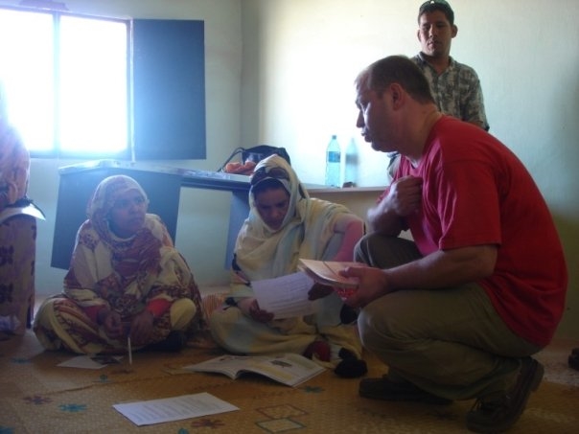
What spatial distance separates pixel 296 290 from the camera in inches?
87.7

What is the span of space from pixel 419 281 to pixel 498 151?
358 millimetres

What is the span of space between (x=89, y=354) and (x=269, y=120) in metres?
2.75

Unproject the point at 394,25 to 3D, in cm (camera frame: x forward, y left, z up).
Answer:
(378, -58, 106)

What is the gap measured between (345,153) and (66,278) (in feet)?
6.61

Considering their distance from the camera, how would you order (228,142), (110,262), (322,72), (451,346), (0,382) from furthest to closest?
(228,142) → (322,72) → (110,262) → (0,382) → (451,346)

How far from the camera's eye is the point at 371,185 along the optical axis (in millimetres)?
3941

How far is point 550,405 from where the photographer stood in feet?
6.31

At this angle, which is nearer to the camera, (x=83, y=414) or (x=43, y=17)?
(x=83, y=414)

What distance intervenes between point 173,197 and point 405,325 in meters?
2.16

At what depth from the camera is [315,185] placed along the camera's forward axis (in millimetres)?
4277

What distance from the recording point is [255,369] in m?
2.15

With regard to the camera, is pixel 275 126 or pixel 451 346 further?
pixel 275 126

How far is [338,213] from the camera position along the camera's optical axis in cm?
255

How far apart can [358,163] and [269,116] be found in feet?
3.73

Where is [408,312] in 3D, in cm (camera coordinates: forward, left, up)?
(163, -29, -23)

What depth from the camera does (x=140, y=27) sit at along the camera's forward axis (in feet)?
15.5

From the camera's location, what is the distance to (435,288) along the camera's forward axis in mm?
1645

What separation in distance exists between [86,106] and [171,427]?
3454mm

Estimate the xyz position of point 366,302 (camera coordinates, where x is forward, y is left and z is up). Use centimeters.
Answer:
(171, -19, -21)

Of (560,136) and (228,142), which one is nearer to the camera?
(560,136)

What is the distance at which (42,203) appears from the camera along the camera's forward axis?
4469 mm

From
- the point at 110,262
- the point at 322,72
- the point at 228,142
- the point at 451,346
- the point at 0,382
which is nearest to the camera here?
the point at 451,346
